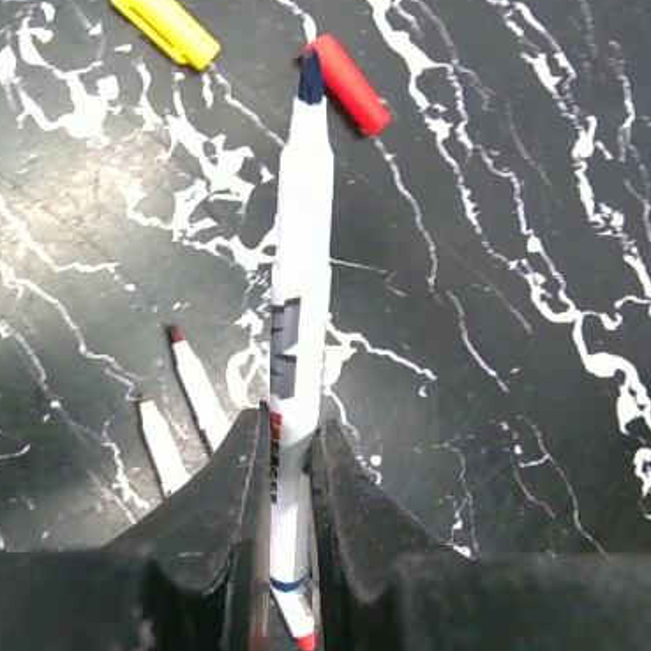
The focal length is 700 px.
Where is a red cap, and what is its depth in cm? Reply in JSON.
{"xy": [344, 80], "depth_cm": 26.5}
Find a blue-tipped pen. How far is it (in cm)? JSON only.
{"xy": [309, 89], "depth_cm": 9.7}
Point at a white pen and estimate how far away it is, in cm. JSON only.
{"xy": [306, 173], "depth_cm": 10.2}
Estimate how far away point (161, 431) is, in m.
0.246
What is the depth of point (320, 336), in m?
0.120
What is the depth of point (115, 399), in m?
0.243
